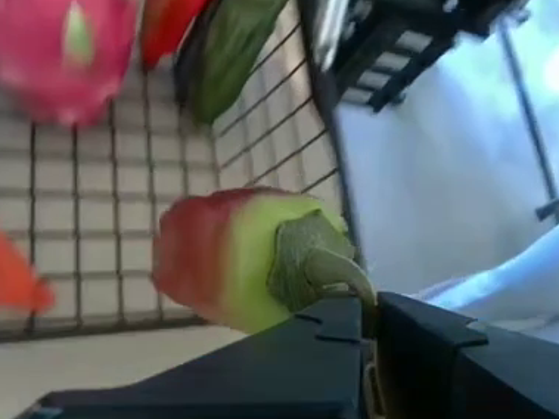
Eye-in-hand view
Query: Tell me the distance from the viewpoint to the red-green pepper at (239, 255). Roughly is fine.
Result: Around 119mm.
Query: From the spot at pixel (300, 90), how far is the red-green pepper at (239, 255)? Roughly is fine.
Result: 374mm
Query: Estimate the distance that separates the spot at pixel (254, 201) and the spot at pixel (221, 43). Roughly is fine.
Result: Roughly 254mm.
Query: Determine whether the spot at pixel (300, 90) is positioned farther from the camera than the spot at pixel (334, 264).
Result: yes
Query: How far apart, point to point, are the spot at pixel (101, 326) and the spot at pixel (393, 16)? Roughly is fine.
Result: Estimated: 474mm.
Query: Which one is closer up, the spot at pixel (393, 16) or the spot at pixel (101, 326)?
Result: The spot at pixel (101, 326), I think.
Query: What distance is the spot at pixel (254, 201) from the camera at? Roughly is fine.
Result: About 123mm.
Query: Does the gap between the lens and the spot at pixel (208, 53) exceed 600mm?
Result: no
